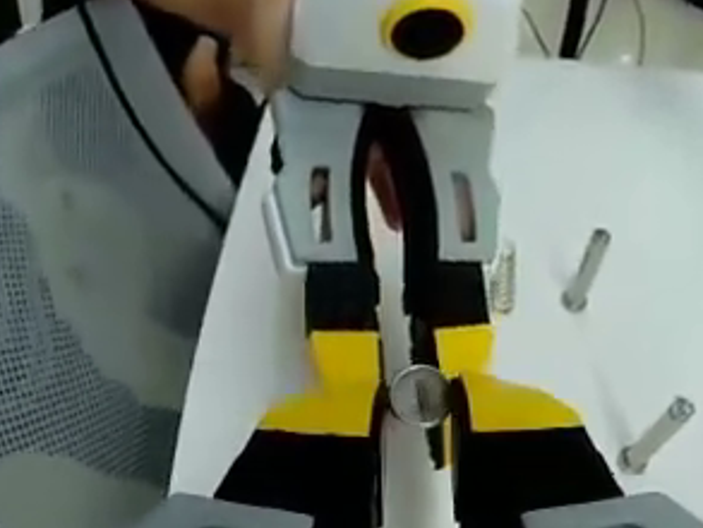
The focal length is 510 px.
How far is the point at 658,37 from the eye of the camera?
2.821m

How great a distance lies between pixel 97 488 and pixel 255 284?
0.523 ft

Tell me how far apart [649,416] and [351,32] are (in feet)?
0.799

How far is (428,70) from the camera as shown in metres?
0.152

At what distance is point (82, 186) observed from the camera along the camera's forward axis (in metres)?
0.254

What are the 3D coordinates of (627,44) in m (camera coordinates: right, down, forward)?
(1.772, -1.352, 2.682)

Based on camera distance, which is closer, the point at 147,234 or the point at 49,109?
the point at 49,109

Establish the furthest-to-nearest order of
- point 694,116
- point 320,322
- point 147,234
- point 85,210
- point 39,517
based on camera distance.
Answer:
point 694,116
point 147,234
point 85,210
point 39,517
point 320,322

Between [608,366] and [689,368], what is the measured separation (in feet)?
0.183

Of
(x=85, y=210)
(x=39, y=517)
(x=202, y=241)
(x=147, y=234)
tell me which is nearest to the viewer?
(x=39, y=517)

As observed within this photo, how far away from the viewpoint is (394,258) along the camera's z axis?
330 millimetres

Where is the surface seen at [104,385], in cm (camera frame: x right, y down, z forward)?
(-13.2, 7.0, 24.7)

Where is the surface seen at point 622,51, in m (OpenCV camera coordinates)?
(1.661, -1.249, 2.586)

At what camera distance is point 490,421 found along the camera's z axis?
0.091 metres

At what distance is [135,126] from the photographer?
28.7 centimetres

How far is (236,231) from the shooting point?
34.9 cm

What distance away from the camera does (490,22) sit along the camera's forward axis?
0.436ft

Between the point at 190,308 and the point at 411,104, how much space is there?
0.212 m

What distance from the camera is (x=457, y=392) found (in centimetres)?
10.9

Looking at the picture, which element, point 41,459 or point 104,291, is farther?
point 104,291

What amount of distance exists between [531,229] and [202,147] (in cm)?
24.4

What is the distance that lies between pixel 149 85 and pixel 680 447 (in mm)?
382

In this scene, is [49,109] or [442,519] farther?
[49,109]
